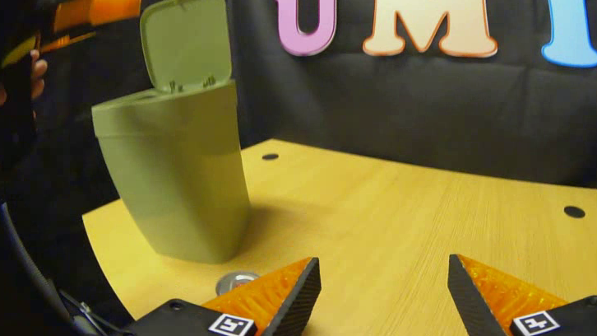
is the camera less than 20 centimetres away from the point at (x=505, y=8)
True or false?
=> false
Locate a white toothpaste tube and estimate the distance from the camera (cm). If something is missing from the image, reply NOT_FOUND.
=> NOT_FOUND
